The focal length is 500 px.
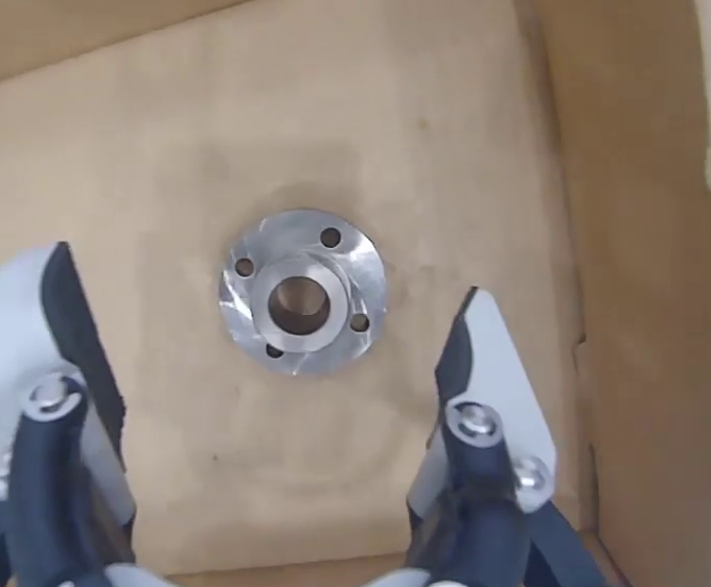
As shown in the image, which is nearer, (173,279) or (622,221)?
(622,221)

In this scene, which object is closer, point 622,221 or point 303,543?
point 622,221

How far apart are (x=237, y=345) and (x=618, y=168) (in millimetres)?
120

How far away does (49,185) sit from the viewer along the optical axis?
0.530ft

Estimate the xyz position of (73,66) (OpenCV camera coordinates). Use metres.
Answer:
(-0.095, -0.078, 0.154)

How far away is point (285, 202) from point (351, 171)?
0.024m

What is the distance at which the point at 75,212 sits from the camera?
16.4 cm

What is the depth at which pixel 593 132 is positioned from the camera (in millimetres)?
141

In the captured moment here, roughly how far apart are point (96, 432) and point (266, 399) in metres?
0.105

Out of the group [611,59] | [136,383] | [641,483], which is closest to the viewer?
[611,59]

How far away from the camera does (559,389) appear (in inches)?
7.09

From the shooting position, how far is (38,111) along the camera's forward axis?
156mm

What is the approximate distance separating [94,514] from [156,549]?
149 millimetres

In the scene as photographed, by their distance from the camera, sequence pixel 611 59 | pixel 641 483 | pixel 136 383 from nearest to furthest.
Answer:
pixel 611 59 → pixel 641 483 → pixel 136 383

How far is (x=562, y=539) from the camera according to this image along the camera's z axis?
0.085 meters

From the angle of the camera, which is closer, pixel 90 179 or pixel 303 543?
pixel 90 179

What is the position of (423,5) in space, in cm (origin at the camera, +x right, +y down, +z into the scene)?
(2.1, -8.7, 15.4)

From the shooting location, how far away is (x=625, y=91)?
12.4cm

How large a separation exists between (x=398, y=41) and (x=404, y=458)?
5.50 inches

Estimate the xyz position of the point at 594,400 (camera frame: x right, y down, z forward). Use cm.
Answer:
(7.6, 3.4, 17.4)

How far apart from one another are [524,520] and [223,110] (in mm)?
141

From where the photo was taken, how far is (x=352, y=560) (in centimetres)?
19.2

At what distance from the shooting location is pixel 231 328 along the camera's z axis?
0.546 ft
